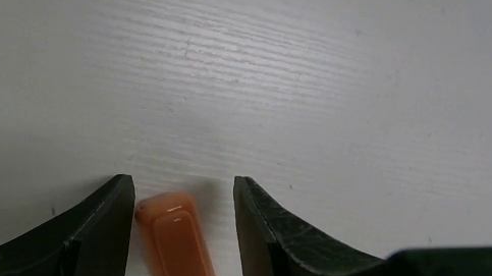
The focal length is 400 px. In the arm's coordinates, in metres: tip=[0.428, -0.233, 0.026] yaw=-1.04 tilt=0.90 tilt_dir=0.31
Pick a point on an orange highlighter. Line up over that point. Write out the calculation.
Orange highlighter: pixel (178, 259)
Where the gripper would land: (177, 180)
Offset right in the picture ≈ -0.001 m
Offset up in the picture ≈ -0.028 m
Picture right, in the arm's axes = (cos(yaw), sin(yaw)) = (cos(-1.04), sin(-1.04)) = (0.506, -0.862)
Picture up, in the arm's axes = (-sin(yaw), cos(yaw)) = (0.862, 0.506)
Move = offset right * picture right + offset up * picture up = -0.001 * (0.506, -0.862) + (-0.028) * (0.862, 0.506) = (-0.025, -0.013) m
Goal = tip + move = (0.428, -0.233) + (-0.025, -0.013) = (0.403, -0.246) m
Distance to move = sqrt((-0.025)^2 + (-0.013)^2) = 0.028 m
Lined up before moving (within 0.02 m)? 0.028 >= 0.02, so no
